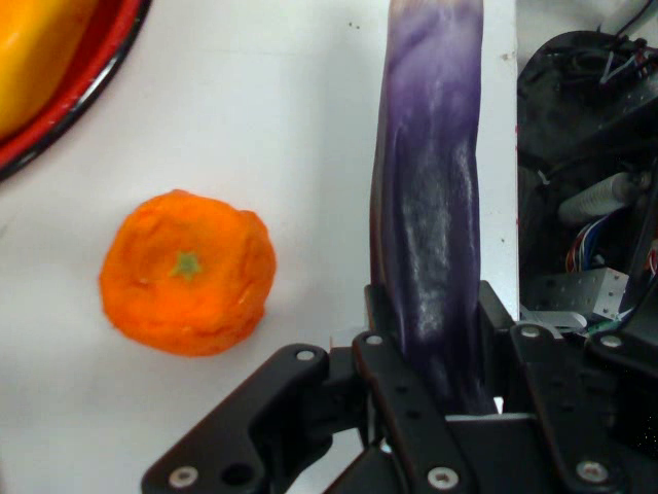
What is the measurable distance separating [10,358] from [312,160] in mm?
140

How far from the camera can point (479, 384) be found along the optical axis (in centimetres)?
16.8

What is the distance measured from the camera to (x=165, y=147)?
10.01 inches

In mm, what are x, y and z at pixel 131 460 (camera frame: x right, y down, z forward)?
(-75, 81, 238)

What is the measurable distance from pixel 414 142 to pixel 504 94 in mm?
115

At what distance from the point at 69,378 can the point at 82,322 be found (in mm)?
21

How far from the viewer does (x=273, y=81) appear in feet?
0.857

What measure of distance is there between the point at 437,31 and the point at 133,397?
17.2 centimetres

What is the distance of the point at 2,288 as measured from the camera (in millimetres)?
243

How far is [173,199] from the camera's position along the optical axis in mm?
208

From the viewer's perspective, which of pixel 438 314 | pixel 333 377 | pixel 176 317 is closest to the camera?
pixel 333 377

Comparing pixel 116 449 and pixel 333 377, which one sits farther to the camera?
pixel 116 449

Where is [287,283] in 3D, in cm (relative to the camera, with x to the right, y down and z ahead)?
(-1.7, 1.5, 25.1)

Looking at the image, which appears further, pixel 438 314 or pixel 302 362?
pixel 438 314

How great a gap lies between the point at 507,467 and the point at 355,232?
15.8cm

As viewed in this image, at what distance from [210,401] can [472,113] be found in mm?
148

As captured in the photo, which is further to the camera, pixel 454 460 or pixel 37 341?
pixel 37 341

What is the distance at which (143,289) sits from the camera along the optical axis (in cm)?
20.3

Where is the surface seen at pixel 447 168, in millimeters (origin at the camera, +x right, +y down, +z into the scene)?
(32, -21, 170)

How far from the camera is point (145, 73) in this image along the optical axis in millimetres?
258

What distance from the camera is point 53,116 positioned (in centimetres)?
22.3

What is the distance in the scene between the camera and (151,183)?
0.827 feet

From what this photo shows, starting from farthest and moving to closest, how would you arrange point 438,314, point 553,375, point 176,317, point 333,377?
point 176,317 > point 438,314 > point 333,377 > point 553,375
